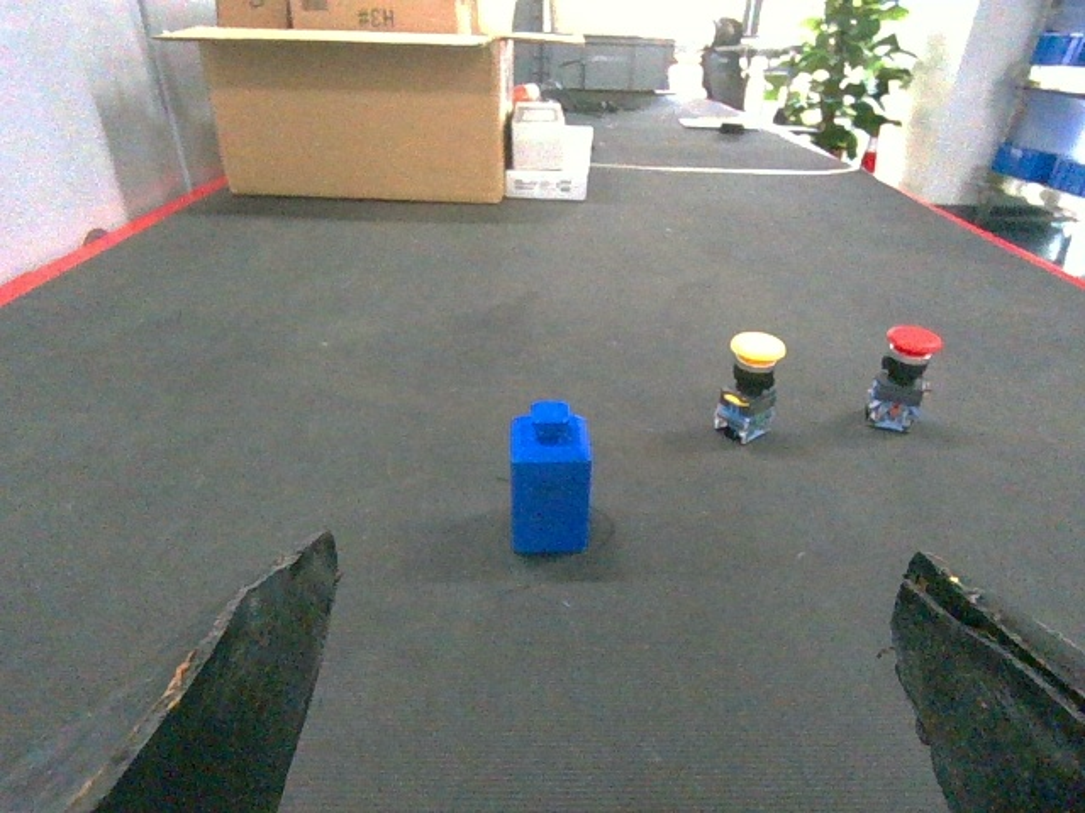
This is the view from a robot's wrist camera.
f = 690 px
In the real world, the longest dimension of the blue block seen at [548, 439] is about 3.7 inches.
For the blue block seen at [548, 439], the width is 1.8 inches.
